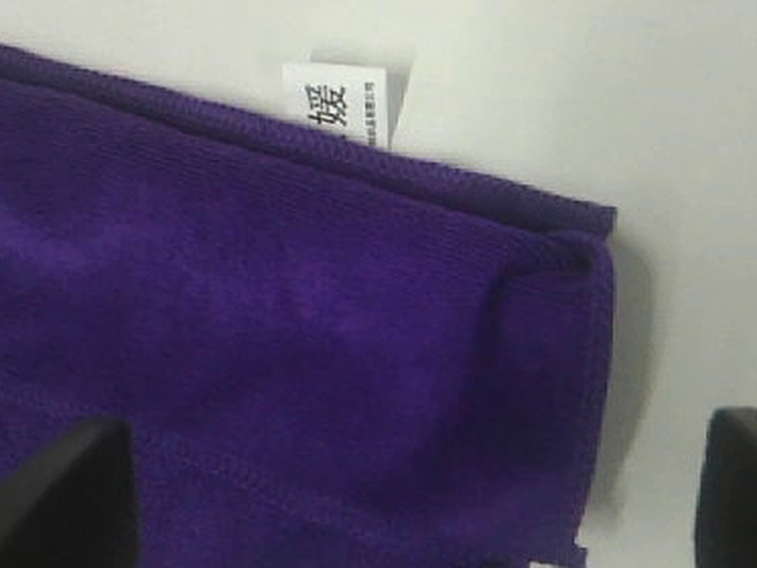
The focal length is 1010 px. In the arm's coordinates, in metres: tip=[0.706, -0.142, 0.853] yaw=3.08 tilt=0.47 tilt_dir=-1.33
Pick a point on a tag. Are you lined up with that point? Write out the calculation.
Tag: pixel (346, 104)
Spot straight below the gripper: (464, 410)
Error right in the picture ~ -0.029 m
Error up in the picture ~ 0.068 m
Picture right, in the arm's axes = (cos(yaw), sin(yaw)) = (cos(3.08), sin(3.08)) = (-0.998, 0.062)
Picture up, in the arm's axes = (-sin(yaw), cos(yaw)) = (-0.062, -0.998)
Move = error right * picture right + error up * picture up = -0.029 * (-0.998, 0.062) + 0.068 * (-0.062, -0.998) = (0.025, -0.070) m
Goal = tip + move = (0.706, -0.142) + (0.025, -0.070) = (0.731, -0.212) m
Distance to move = sqrt(0.025**2 + (-0.070)**2) = 0.074 m
Lined up (within 0.02 m)? 0.074 >= 0.02, so no
